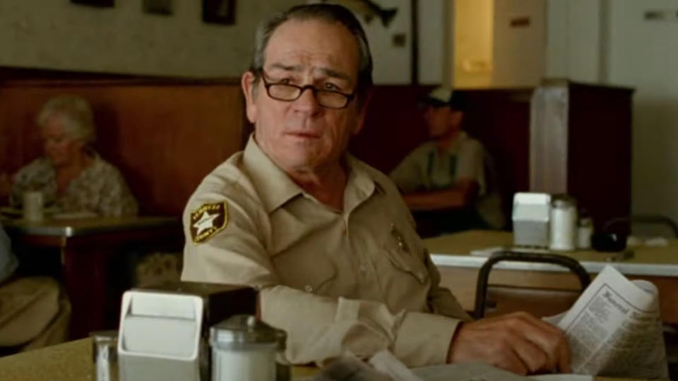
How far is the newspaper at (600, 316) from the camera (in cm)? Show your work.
Opposite edges: (544, 319), (661, 319)
Physical size ≈ 17.7 cm
Apparent size = 661 − 544 = 117 px
Focal length ≈ 1130 px
Distance from the camera = focal length × physical size / apparent size = 1130 × 17.7 / 117 = 170.9 cm
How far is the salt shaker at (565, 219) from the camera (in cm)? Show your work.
Opposite edges: (564, 195), (562, 251)
Physical size ≈ 19.0 cm
Apparent size = √((564 − 562)² + (251 − 195)²) = 56 px
Distance from the camera = focal length × physical size / apparent size = 1130 × 19.0 / 56 = 383.4 cm
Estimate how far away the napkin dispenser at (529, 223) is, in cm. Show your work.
Opposite edges: (531, 192), (531, 247)
Physical size ≈ 18.7 cm
Apparent size = 247 − 192 = 55 px
Distance from the camera = focal length × physical size / apparent size = 1130 × 18.7 / 55 = 384.2 cm
